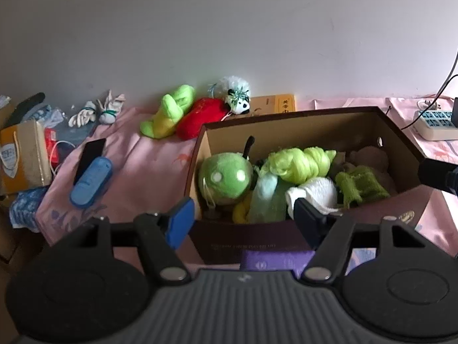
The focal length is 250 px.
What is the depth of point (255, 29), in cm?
61.3
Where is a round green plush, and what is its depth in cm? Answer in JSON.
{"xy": [226, 178], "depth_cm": 32.2}
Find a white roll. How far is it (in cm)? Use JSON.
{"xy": [318, 192], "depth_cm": 29.9}
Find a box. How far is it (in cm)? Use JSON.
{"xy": [401, 134], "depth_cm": 33.3}
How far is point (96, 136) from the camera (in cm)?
67.3
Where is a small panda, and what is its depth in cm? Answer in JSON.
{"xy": [239, 94], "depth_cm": 64.7}
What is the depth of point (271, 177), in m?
0.340
